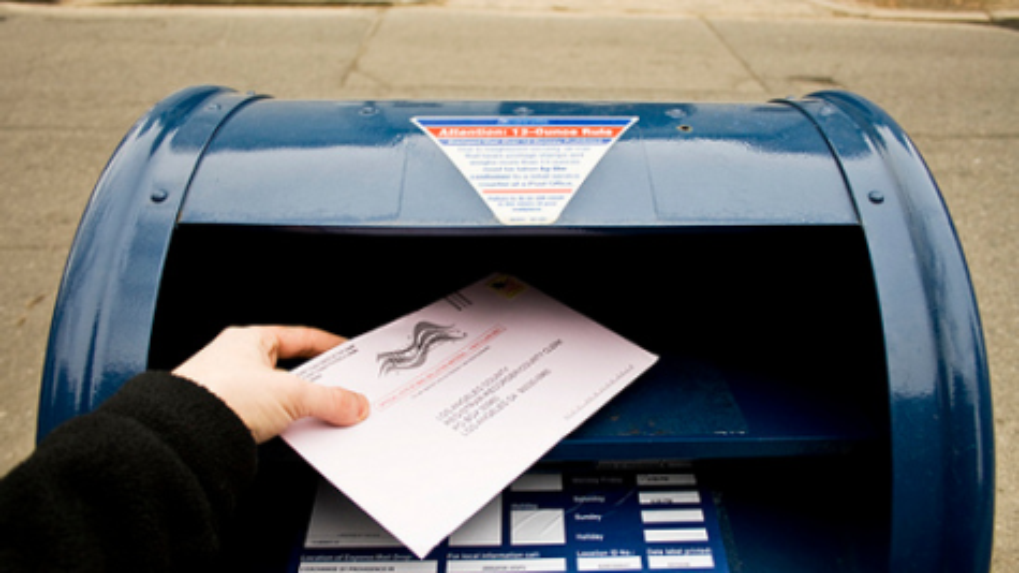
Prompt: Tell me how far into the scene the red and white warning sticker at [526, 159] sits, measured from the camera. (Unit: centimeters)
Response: 59.3 centimeters

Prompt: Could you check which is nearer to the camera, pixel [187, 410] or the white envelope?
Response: Pixel [187, 410]

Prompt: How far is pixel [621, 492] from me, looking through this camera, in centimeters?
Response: 63.3 centimeters

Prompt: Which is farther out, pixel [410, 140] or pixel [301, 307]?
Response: Pixel [301, 307]

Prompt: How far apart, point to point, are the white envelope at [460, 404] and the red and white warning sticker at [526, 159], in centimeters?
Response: 15.8 centimeters

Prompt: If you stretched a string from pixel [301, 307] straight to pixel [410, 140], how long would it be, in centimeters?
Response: 17.4 centimeters

